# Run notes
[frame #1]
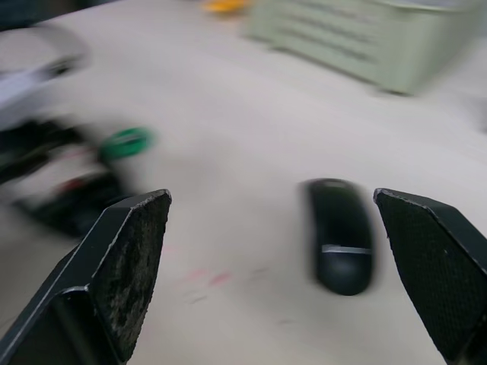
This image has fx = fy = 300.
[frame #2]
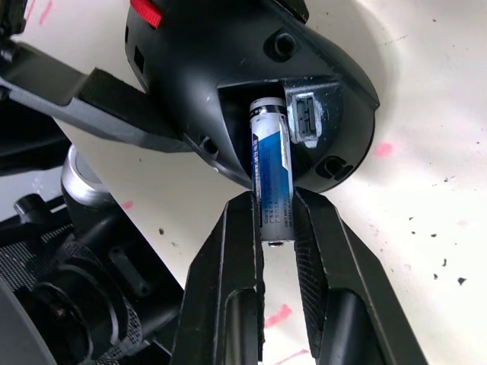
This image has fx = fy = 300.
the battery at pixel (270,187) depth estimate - 9.2cm
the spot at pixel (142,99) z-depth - 11.1cm
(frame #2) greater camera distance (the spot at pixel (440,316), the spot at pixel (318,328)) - the spot at pixel (440,316)
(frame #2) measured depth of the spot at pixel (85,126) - 10.3cm
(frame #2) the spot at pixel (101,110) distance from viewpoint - 9.8cm
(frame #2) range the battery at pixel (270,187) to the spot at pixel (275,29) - 4.8cm
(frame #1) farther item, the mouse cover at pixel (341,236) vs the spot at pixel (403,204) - the mouse cover at pixel (341,236)
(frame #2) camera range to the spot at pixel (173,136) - 11.1cm
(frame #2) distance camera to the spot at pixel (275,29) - 8.7cm
